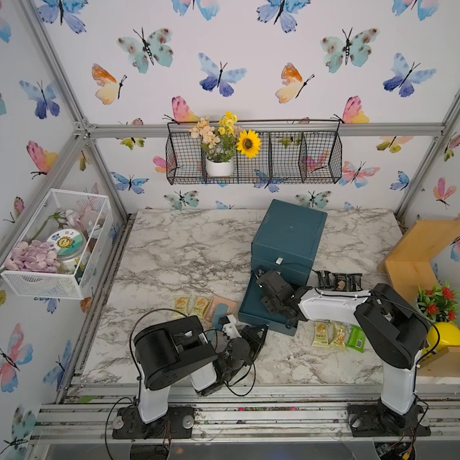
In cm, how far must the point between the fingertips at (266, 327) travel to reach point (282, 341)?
6.7
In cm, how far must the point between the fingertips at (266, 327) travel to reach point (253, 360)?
10.7
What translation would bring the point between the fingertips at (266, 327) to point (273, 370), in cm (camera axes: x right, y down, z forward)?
1.6, 11.3, -4.6
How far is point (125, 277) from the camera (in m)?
1.039
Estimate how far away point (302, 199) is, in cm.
122.3
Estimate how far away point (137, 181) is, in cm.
114.3
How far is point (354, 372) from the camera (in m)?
0.837
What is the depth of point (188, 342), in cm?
55.6
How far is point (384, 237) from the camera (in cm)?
115.0
